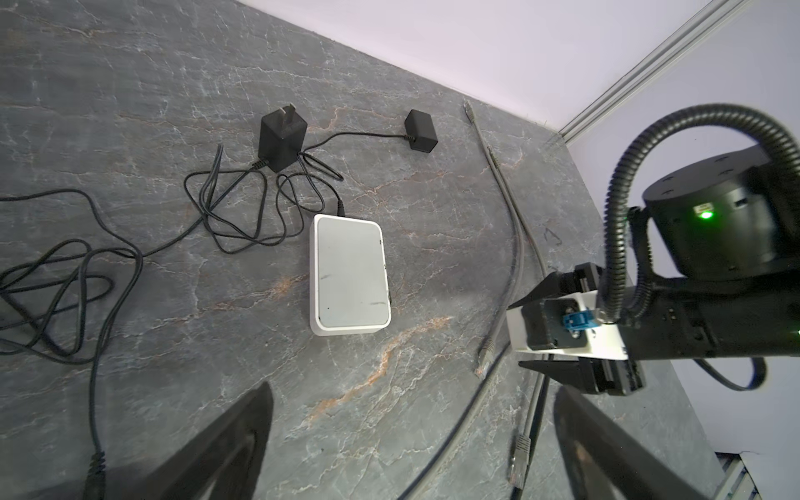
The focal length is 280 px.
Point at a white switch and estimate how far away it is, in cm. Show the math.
Pixel: (351, 276)
Endpoints: (346, 217), (351, 333)
Apparent span = √((351 − 346)² + (333 − 217)²) = 116 px
Physical span ≈ 10.6 cm
Depth = focal length × physical span ÷ apparent span = 280 × 10.6 ÷ 116 = 25.6 cm
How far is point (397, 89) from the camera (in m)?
0.458
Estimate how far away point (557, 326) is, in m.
0.197
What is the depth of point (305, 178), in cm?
30.6
